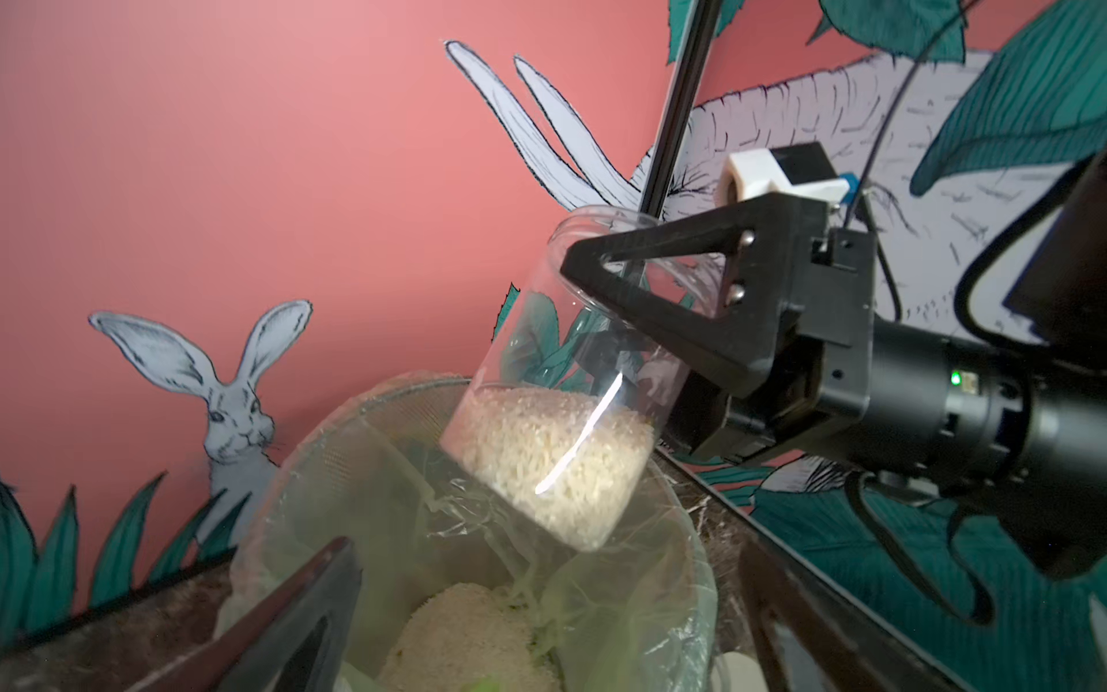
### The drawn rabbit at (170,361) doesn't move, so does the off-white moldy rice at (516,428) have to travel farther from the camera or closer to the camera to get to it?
Farther.

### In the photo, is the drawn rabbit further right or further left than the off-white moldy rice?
Left.

